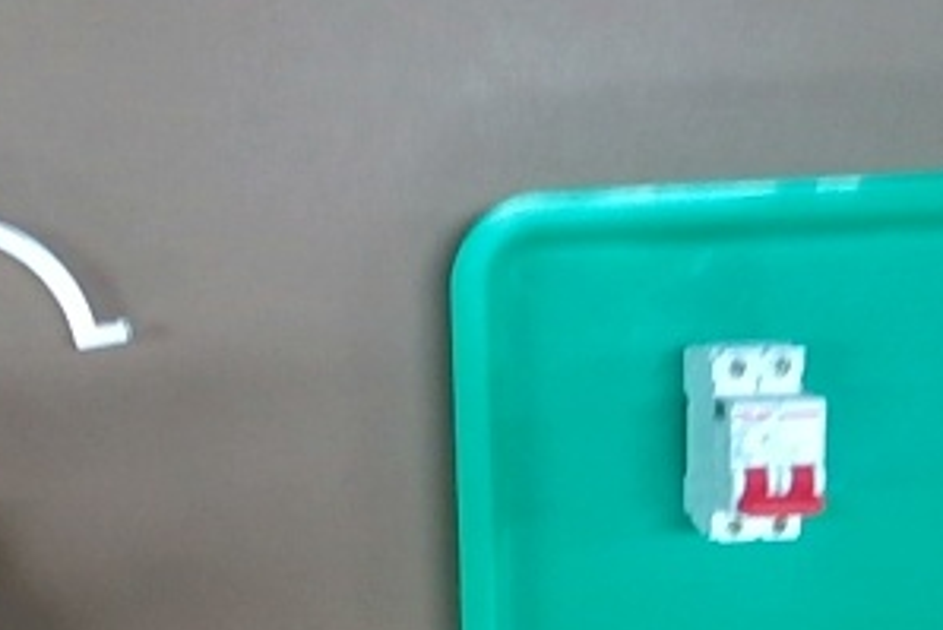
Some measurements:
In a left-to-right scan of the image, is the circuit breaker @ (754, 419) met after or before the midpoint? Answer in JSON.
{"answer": "after"}
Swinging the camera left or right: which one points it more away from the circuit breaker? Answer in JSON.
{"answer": "left"}
